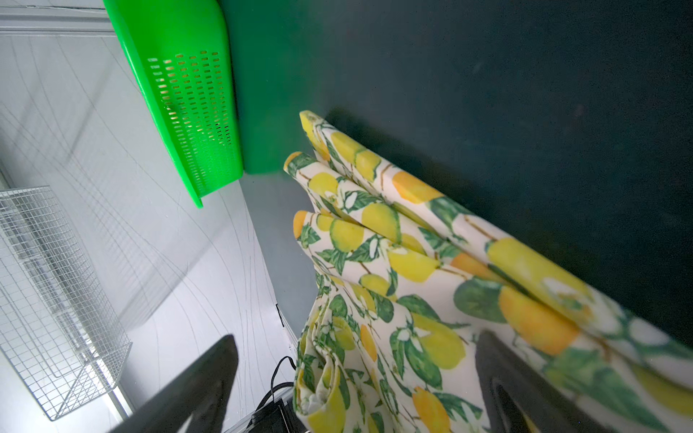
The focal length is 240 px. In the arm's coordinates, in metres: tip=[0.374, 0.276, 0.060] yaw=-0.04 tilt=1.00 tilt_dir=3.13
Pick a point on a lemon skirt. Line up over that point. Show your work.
Lemon skirt: at (413, 262)
Spot straight below the gripper: (409, 310)
Gap right in the picture ≈ -0.003 m
Gap up in the picture ≈ 0.023 m
Picture right, in the arm's axes = (cos(yaw), sin(yaw)) = (cos(-0.04), sin(-0.04)) = (0.999, -0.040)
Picture up, in the arm's axes = (-sin(yaw), cos(yaw)) = (0.040, 0.999)
Move = gap right * picture right + gap up * picture up = -0.003 * (0.999, -0.040) + 0.023 * (0.040, 0.999) = (-0.002, 0.023) m
Target = tip + move = (0.374, 0.276) + (-0.002, 0.023) = (0.372, 0.299) m
Length of the move = sqrt((-0.002)^2 + 0.023^2) = 0.023 m
Already lined up (within 0.02 m)? 0.023 >= 0.02, so no
